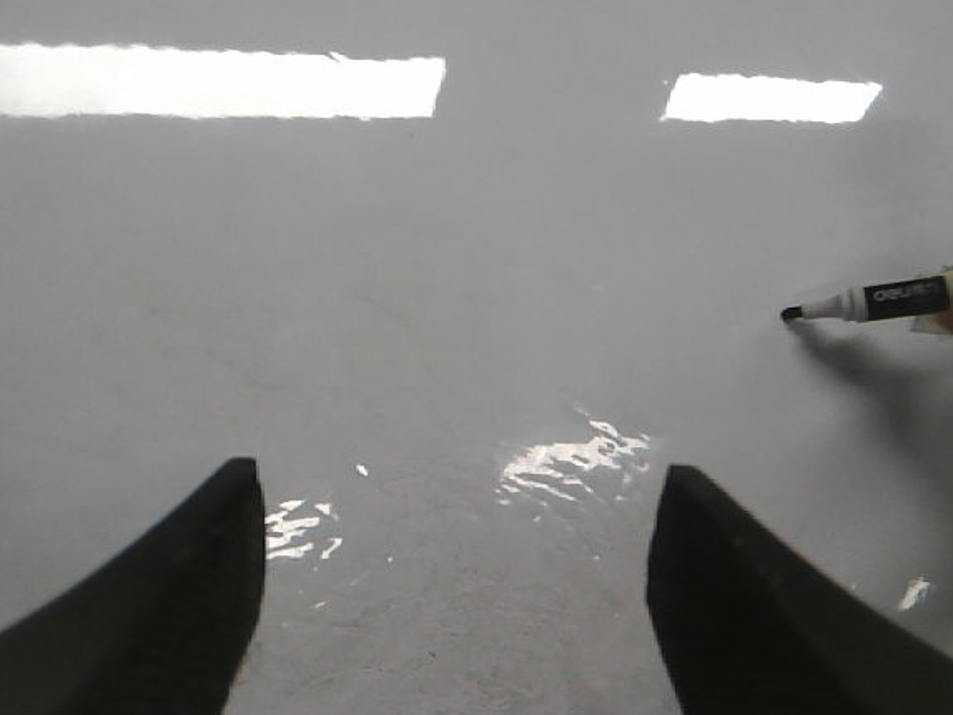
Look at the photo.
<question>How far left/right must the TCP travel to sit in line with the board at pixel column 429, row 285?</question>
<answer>Left 0.9 cm.</answer>
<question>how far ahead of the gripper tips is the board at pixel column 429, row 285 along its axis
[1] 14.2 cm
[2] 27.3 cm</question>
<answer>1</answer>
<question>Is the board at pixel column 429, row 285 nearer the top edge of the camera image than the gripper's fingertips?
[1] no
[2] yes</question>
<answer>2</answer>
